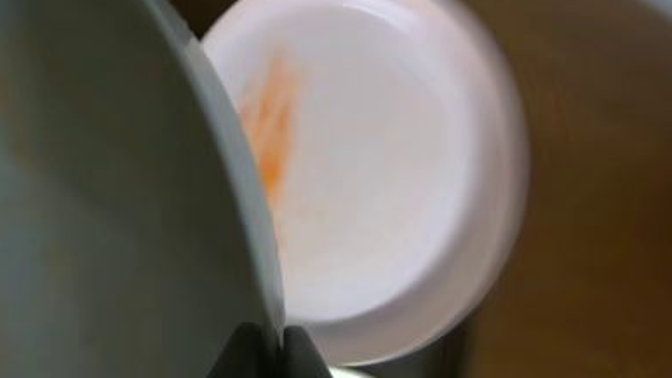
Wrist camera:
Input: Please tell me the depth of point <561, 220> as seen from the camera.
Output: 39.2 cm
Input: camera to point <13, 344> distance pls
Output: 14.3 cm
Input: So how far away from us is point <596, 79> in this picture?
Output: 43.2 cm
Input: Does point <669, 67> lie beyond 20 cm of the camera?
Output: yes
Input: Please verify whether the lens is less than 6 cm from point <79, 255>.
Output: no
